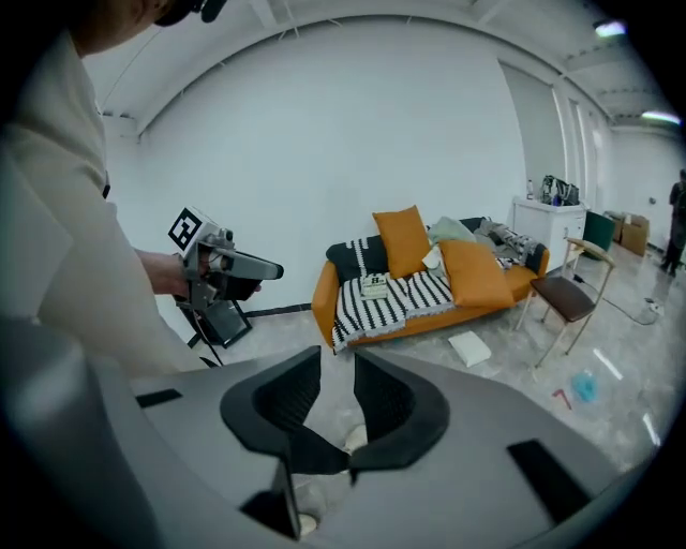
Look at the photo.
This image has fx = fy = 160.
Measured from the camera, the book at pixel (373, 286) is 110cm away.
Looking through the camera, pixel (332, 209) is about 128cm away.
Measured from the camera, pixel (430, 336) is 108cm away.
